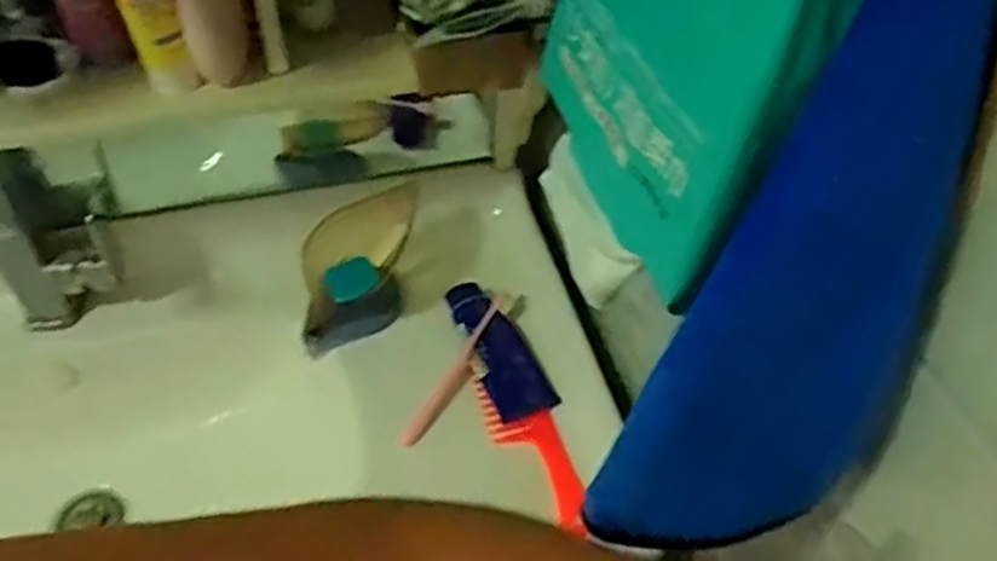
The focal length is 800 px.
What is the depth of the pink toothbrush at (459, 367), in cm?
77.4
